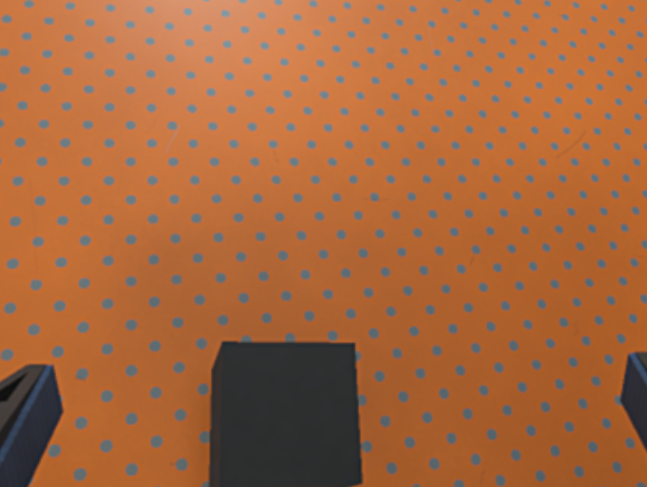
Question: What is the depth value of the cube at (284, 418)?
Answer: It's roughly 7.0 in from the lens.

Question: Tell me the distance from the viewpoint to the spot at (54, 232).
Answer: I'd say 8.5 in.

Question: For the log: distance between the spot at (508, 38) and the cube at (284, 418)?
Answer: Close to 6.8 in.

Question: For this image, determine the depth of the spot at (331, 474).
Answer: 7.0 in.

